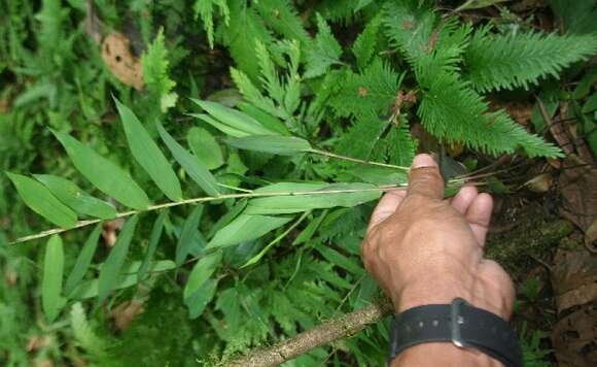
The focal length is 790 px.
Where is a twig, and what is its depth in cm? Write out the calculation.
Pixel: (200, 200)
Edge pixels: (8, 243), (404, 185)
Span in pixels = √((404 − 8)² + (243 − 185)²) = 400 px
Actual span ≈ 23.7 cm
Depth = focal length × actual span ÷ span in pixels = 790 × 23.7 ÷ 400 = 46.8 cm
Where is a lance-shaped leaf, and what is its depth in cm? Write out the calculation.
Pixel: (312, 198)
Edge pixels: (247, 206), (380, 191)
Span in pixels = √((380 − 247)² + (206 − 191)²) = 134 px
Actual span ≈ 7.9 cm
Depth = focal length × actual span ÷ span in pixels = 790 × 7.9 ÷ 134 = 46.6 cm
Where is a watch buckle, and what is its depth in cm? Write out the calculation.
Pixel: (457, 322)
Edge pixels: (457, 297), (457, 346)
Span in pixels = 346 − 297 = 49 px
Actual span ≈ 2.4 cm
Depth = focal length × actual span ÷ span in pixels = 790 × 2.4 ÷ 49 = 38.7 cm
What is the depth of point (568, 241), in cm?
56.5
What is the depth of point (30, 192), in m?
0.461
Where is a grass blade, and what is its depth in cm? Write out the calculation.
Pixel: (149, 154)
Edge pixels: (114, 98), (178, 200)
Span in pixels = √((178 − 114)² + (200 − 98)²) = 120 px
Actual span ≈ 7.1 cm
Depth = focal length × actual span ÷ span in pixels = 790 × 7.1 ÷ 120 = 46.7 cm
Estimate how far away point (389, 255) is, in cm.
42.5
